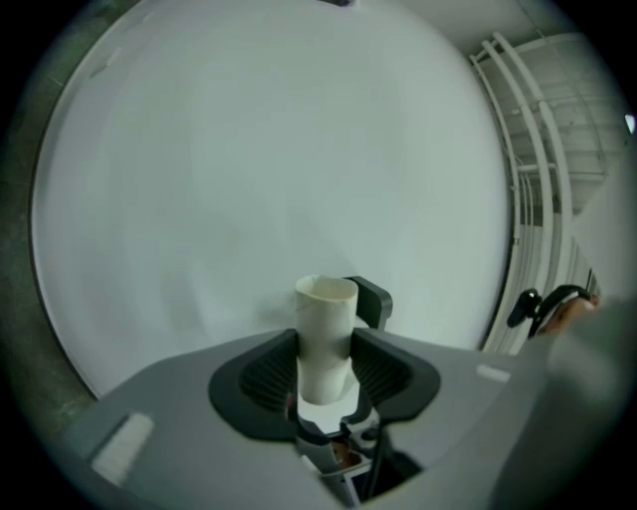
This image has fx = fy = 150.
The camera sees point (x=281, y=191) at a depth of 0.197m.
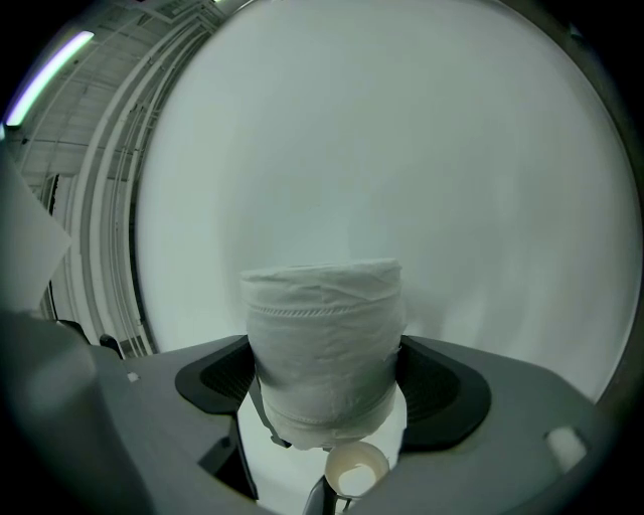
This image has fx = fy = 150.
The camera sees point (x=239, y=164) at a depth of 0.136m.
